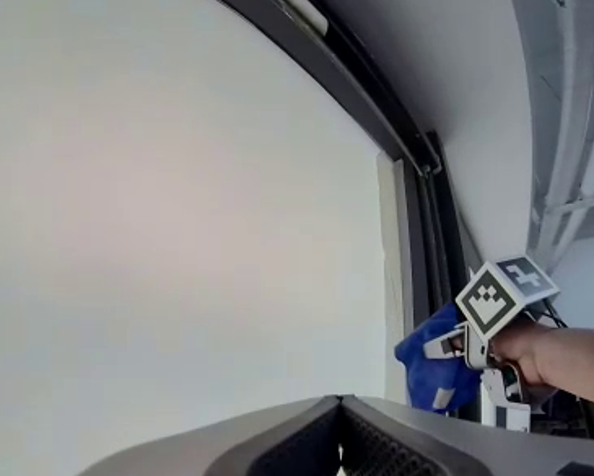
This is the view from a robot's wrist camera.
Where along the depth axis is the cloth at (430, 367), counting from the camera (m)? I'd estimate 0.280 m.
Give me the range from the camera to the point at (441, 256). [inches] Around 16.9 in.
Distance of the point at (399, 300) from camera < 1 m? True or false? true
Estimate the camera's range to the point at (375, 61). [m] That's 0.330 m.
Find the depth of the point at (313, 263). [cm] Looks like 29.8 cm.
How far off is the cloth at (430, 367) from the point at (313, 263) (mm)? Somewhere around 223 mm.
